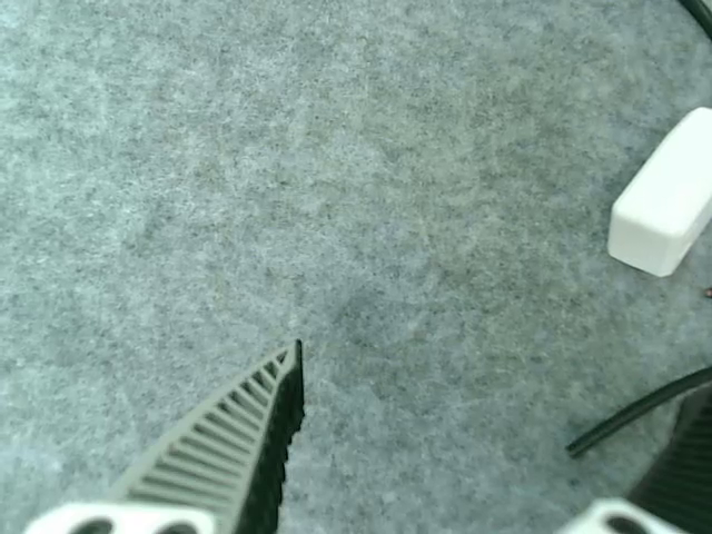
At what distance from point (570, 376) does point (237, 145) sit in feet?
0.441

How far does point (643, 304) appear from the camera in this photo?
165mm

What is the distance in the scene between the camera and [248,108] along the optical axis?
179 millimetres

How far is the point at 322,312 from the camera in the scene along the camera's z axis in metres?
0.165

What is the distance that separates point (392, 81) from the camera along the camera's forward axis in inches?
7.12

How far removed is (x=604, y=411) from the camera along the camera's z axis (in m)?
0.160

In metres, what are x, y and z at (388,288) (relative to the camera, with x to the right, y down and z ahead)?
(0.014, 0.008, 0.166)

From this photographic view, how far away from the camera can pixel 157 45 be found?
0.183m

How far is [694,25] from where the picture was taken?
183 millimetres

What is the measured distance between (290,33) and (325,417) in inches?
5.31

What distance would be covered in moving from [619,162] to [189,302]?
153mm

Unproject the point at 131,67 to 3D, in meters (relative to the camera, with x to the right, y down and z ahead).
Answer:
(-0.076, -0.070, 0.182)

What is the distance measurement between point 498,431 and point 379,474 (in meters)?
0.040

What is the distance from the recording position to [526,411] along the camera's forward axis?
0.160 m

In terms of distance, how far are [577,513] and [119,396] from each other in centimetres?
14.6

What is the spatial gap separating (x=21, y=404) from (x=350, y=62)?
157 millimetres

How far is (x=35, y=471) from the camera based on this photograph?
0.155 meters

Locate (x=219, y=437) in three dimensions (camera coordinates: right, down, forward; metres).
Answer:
(-0.022, 0.031, 0.091)
